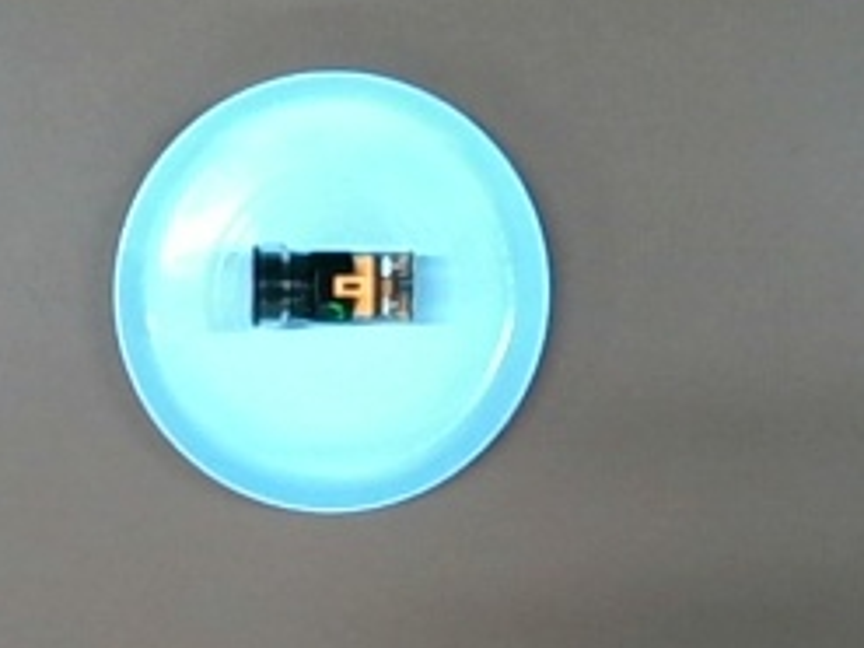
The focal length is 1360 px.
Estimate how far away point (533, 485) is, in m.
0.605
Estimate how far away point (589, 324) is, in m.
0.592
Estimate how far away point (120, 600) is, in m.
0.624
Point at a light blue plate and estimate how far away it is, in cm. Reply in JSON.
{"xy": [330, 159], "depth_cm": 58.0}
